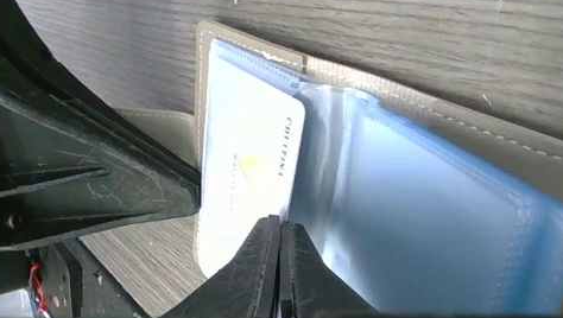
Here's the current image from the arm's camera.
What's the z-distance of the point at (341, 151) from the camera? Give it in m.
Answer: I'd say 0.14 m.
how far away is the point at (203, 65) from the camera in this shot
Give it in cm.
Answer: Approximately 20 cm.
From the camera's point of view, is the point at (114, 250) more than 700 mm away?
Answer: No
